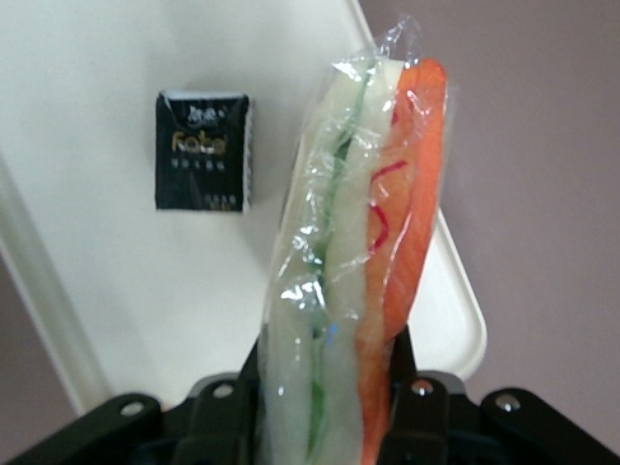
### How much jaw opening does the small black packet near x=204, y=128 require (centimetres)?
5.4

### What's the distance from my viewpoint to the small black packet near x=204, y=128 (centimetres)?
29.0

